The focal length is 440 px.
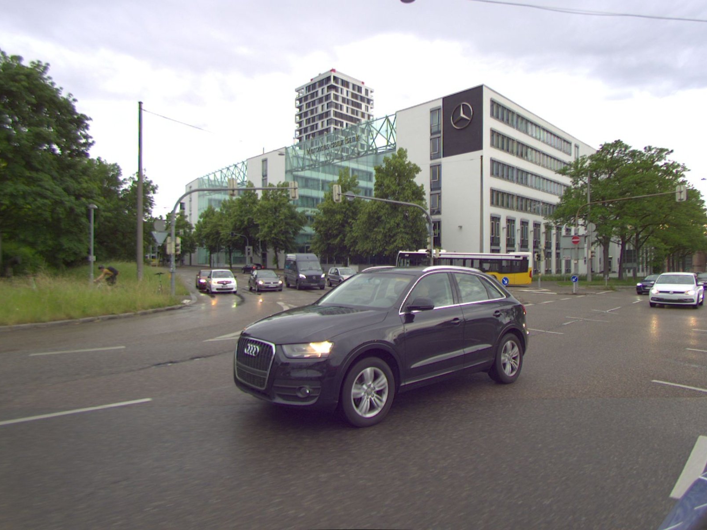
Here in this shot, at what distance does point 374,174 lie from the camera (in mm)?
49080

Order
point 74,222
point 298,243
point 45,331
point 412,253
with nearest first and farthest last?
point 45,331 < point 74,222 < point 412,253 < point 298,243

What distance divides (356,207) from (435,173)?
10.8 metres

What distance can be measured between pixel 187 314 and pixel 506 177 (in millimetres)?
47908

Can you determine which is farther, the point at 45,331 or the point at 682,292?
the point at 682,292

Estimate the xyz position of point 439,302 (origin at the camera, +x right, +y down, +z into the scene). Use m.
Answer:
(0.95, 0.40, 4.82)

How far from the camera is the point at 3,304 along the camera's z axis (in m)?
12.2

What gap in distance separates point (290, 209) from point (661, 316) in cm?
5921

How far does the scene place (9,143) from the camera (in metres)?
22.0

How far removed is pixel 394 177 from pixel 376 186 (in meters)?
2.94

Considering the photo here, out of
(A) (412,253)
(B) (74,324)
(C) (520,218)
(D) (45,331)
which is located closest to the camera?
(D) (45,331)

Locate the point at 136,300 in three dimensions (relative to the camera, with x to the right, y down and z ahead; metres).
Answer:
(-8.03, 1.27, 16.39)

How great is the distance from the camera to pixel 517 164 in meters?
59.0

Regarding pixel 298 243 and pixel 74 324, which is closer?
pixel 74 324

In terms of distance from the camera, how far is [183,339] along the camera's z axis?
32.8ft

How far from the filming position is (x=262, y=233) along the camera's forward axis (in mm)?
66419

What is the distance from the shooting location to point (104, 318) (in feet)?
47.0

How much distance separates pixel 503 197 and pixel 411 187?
1329 cm

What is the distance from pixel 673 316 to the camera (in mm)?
13863

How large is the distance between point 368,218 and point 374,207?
2.93m

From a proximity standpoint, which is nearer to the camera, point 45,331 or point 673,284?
point 45,331

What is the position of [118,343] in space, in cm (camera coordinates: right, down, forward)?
(-497, 159, 938)

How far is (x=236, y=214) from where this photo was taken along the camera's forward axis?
73112 mm
